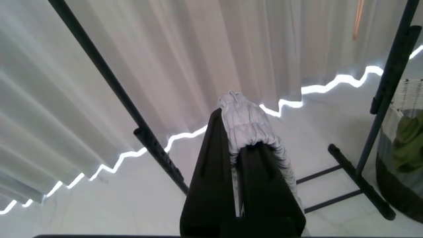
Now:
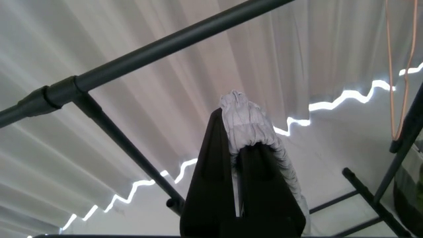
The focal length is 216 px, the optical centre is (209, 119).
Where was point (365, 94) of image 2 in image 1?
[358, 78]
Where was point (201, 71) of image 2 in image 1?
[191, 37]
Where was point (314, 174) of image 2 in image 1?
[300, 150]
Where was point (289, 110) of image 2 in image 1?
[281, 91]
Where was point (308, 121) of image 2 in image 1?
[300, 104]
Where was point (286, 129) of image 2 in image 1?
[277, 111]
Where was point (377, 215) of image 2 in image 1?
[357, 188]
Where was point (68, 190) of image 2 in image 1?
[55, 153]
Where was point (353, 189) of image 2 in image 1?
[337, 164]
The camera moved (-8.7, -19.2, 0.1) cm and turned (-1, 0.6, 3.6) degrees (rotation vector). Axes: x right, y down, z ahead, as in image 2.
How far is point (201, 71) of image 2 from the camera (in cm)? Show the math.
Match in image 1: (191, 37)
Lens distortion: small
Without the rotation = (191, 37) rotated by (1, -0.6, -3.6) degrees = (183, 34)
Parallax in y = 34 − 71 = -37 px
Pixels from centre = 34 − 119 = -85 px
Depth = (focal length × move down − pixels from centre × move ahead) / parallax = (216 × (-19.2) − (-85) × 0.1) / (-37) = (-4147.2 − (-8.5)) / (-37) = -4138.7 / (-37) = 111.9 cm
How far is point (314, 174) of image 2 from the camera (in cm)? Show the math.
Match in image 1: (300, 150)
Lens distortion: small
Without the rotation = (300, 150) rotated by (1, -0.6, -3.6) degrees = (299, 140)
Parallax in y = 140 − 174 = -34 px
Pixels from centre = 140 − 119 = 21 px
Depth = (focal length × move down − pixels from centre × move ahead) / parallax = (216 × (-19.2) − 21 × 0.1) / (-34) = (-4147.2 − 2.1) / (-34) = -4149.3 / (-34) = 122.0 cm
